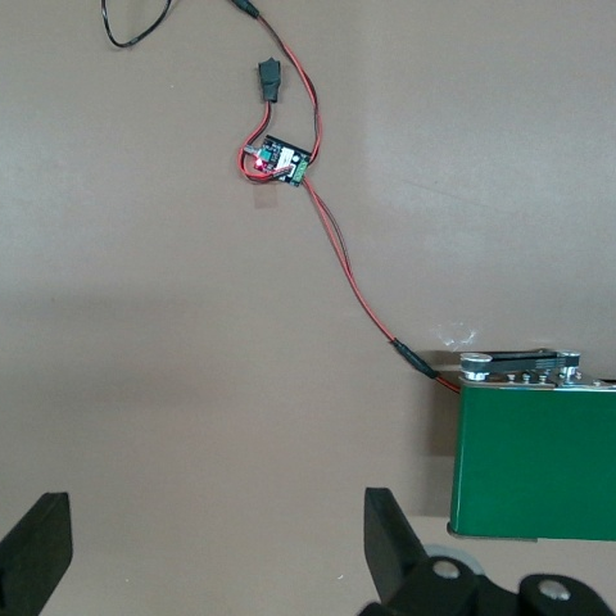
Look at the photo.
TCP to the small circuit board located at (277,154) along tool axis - 13.4 inches
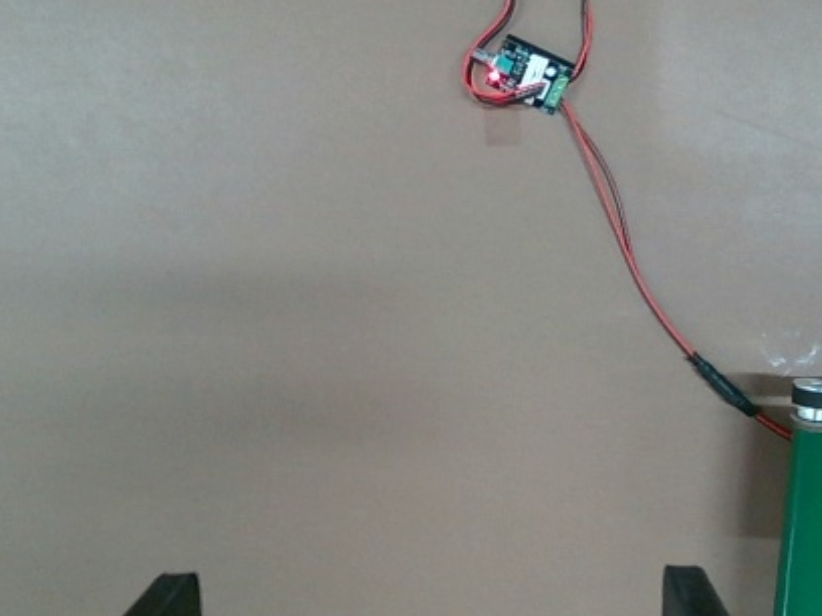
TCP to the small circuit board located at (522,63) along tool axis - 13.9 inches
